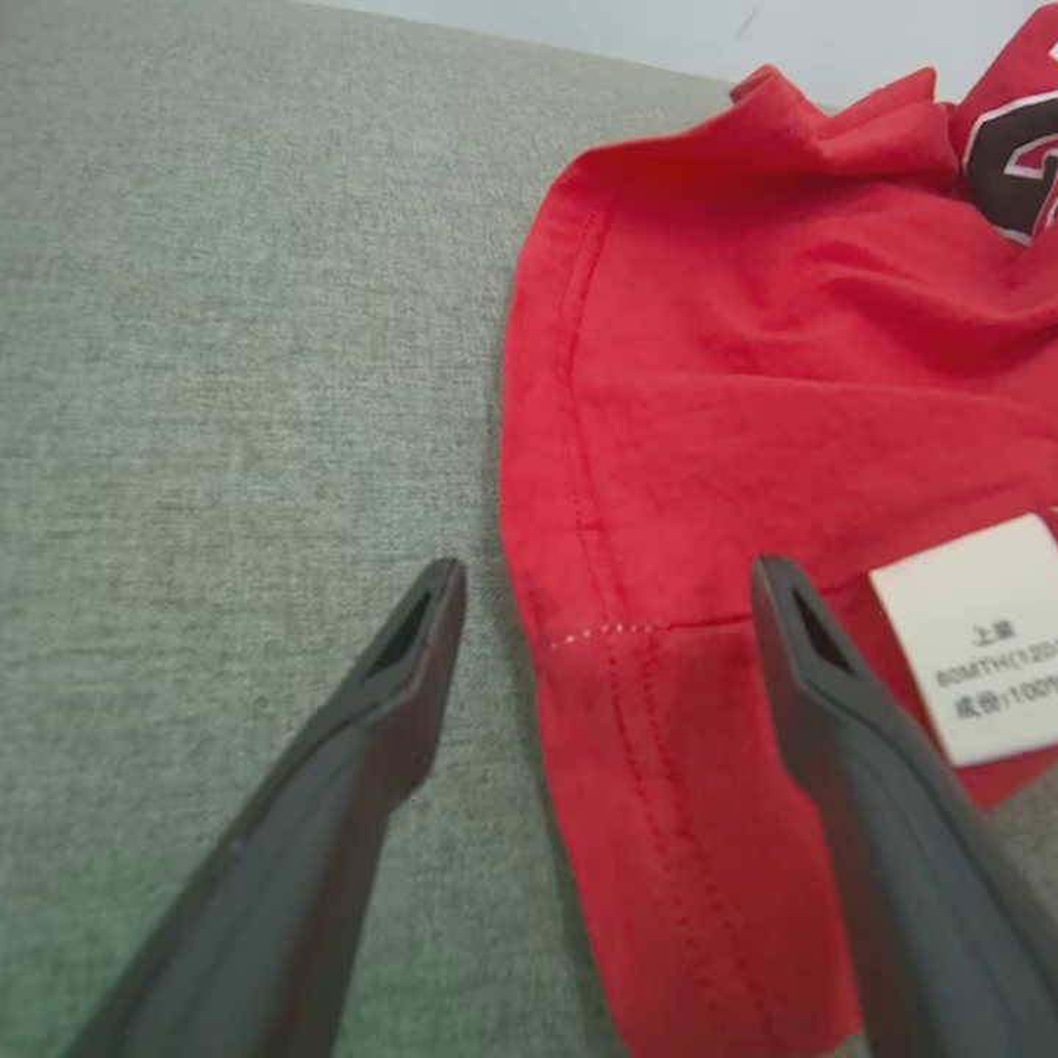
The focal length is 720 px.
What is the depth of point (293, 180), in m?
0.17
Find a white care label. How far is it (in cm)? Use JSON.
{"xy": [1020, 681], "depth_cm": 9.2}
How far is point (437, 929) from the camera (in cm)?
8.8
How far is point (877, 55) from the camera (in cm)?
51.3
